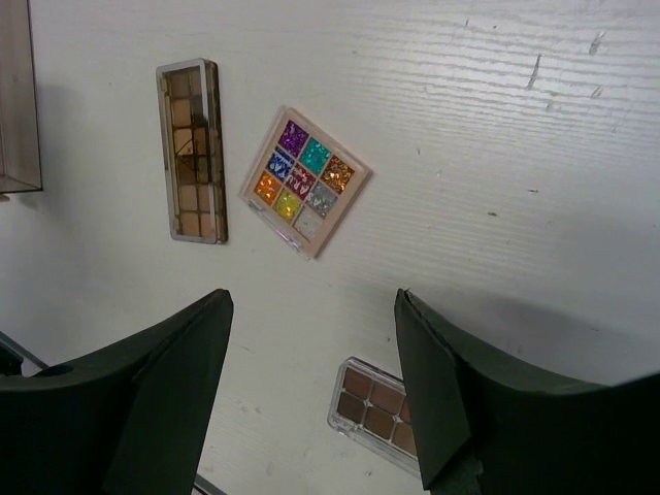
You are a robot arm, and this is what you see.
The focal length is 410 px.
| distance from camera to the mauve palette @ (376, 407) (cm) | 25.9 |
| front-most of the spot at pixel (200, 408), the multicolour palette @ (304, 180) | spot at pixel (200, 408) |
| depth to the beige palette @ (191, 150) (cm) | 29.9 |
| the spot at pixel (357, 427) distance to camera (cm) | 27.1 |
